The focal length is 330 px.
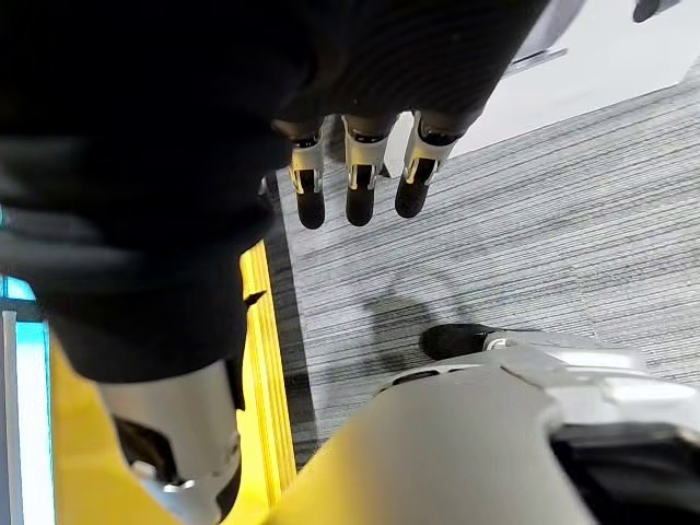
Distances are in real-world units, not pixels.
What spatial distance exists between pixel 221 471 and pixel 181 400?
0.026 m

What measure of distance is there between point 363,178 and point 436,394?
0.094 meters

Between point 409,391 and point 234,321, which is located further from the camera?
point 409,391

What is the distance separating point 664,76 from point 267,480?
77.6cm

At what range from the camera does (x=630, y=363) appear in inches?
9.66

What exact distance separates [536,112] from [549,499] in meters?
0.580

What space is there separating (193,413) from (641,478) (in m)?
0.105

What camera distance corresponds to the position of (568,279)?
0.490 metres

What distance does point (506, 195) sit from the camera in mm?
536

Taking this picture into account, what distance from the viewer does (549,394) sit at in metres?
0.105

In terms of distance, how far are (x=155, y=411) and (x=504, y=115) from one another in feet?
1.922

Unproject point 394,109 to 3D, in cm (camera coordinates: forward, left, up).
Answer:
(7.1, -1.2, 3.6)

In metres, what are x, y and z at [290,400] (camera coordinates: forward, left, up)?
(0.655, 0.097, -0.243)

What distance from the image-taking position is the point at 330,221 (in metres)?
0.662

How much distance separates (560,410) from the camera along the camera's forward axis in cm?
10.3

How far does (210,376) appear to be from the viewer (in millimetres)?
64

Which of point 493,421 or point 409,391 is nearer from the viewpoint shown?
point 493,421

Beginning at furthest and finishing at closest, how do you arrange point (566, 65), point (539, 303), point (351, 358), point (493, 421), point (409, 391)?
1. point (351, 358)
2. point (539, 303)
3. point (566, 65)
4. point (409, 391)
5. point (493, 421)

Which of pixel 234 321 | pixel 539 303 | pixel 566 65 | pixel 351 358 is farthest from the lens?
pixel 351 358

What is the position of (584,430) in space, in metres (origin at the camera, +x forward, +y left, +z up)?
(0.098, -0.073, -0.045)

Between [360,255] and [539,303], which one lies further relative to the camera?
[360,255]

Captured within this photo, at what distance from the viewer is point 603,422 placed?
0.099 m

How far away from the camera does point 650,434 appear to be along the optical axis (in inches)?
3.51
